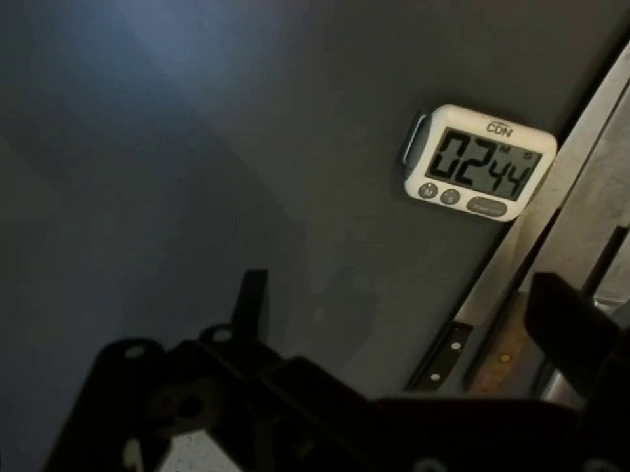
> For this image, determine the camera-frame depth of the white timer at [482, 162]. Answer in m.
0.297 m
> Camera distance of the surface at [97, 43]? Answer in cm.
29.4 cm
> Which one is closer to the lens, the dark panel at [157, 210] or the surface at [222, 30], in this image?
the surface at [222, 30]
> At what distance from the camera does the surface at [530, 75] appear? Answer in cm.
29.2 cm
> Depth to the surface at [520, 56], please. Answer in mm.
288 mm
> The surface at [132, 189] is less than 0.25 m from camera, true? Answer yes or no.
no
